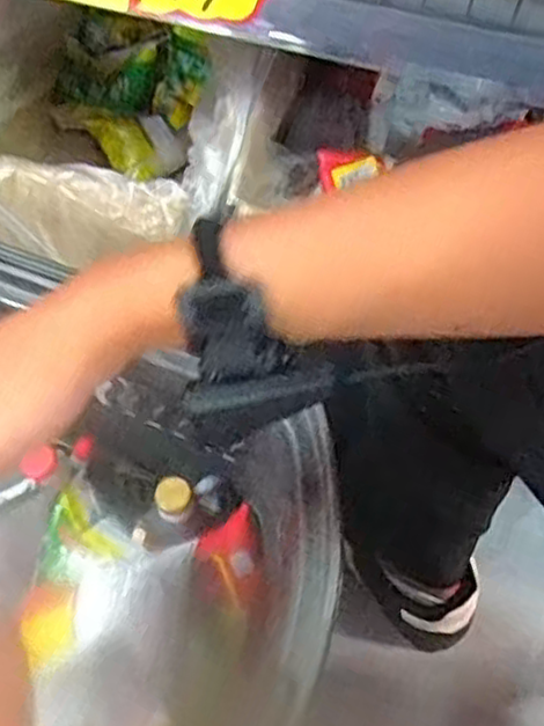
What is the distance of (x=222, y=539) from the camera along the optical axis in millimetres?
665

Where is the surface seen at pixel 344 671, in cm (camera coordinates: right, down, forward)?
(7.2, 30.8, 84.2)

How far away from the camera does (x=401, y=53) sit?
584 mm

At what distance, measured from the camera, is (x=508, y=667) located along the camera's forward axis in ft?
2.781

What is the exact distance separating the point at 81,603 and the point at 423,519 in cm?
27.8

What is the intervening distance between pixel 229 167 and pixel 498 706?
58.8 centimetres

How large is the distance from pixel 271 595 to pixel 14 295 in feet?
0.978

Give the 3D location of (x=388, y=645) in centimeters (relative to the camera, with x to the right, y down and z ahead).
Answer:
(11.7, 28.6, 85.2)

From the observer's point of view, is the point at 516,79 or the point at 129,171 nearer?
the point at 516,79

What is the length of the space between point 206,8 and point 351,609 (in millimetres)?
591

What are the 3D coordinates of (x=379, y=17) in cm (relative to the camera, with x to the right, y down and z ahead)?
(7.4, -24.0, 56.8)

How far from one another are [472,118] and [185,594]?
520 mm

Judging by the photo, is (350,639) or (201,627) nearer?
(201,627)

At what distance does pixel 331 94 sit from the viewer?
0.803 meters

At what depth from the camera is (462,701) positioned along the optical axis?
2.747 feet

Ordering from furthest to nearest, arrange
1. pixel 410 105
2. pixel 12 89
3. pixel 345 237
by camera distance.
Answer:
pixel 410 105, pixel 12 89, pixel 345 237

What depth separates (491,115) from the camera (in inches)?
31.17

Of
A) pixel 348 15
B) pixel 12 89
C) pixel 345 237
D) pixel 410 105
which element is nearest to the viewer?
pixel 345 237

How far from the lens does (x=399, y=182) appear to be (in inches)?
12.81

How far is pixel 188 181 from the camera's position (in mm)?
628

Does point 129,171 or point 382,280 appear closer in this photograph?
point 382,280

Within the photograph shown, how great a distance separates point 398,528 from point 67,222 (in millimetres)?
367

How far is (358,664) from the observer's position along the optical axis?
0.845m
